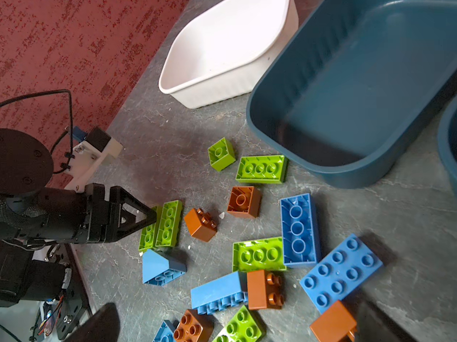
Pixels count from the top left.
To wedge a folded napkin into the gap between the orange-brown lego at (195, 328) and the orange-brown brick at (265, 283), which side of the orange-brown lego at (195, 328) should it go against, from the camera's view: left or right?
a. right b. left

a. right

Counting items across the picture from one side, which side, right or left, should you count from for the orange-brown brick at (265, 283) to be counted before the orange-brown lego at (195, 328)?
a. right b. left

a. right

